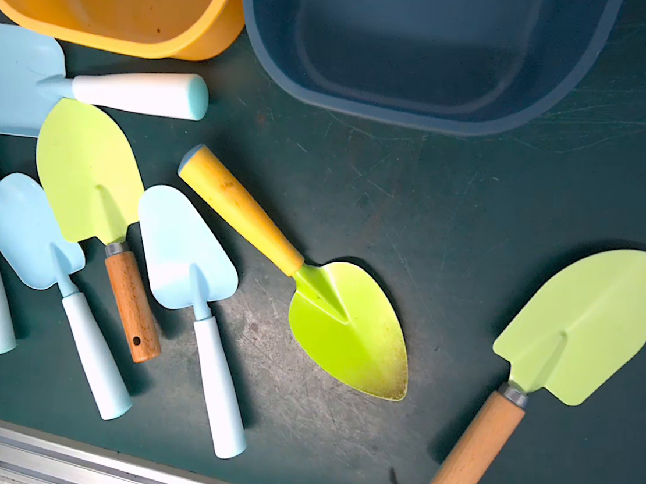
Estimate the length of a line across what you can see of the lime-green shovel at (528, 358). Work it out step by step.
Actual size ≈ 6.9 cm
Endpoints: (503, 331), (570, 405)
Size in the image = √((570 - 503)² + (405 - 331)²) = 100 px
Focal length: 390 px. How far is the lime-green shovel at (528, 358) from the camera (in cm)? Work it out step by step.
Distance from the camera = focal length × actual size / size in the image = 390 × 6.9 / 100 = 26.9 cm
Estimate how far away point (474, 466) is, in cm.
26.7
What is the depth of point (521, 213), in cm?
24.6
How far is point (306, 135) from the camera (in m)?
0.26
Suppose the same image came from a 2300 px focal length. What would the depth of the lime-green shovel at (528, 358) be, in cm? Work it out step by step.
Distance from the camera = focal length × actual size / size in the image = 2300 × 6.9 / 100 = 158.7 cm
